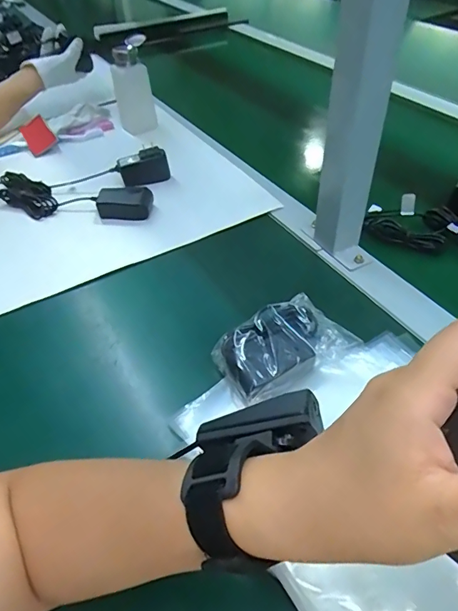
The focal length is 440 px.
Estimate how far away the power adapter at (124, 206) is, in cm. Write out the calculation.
Opposite edges: (95, 201), (153, 201)
Physical size ≈ 8.1 cm
Apparent size = 153 - 95 = 58 px
Distance = focal length * physical size / apparent size = 440 * 8.1 / 58 = 61.4 cm
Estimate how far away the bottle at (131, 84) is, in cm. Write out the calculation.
Opposite edges: (126, 38), (139, 134)
Physical size ≈ 17.2 cm
Apparent size = sqrt((139 - 126)^2 + (134 - 38)^2) = 97 px
Distance = focal length * physical size / apparent size = 440 * 17.2 / 97 = 78.0 cm
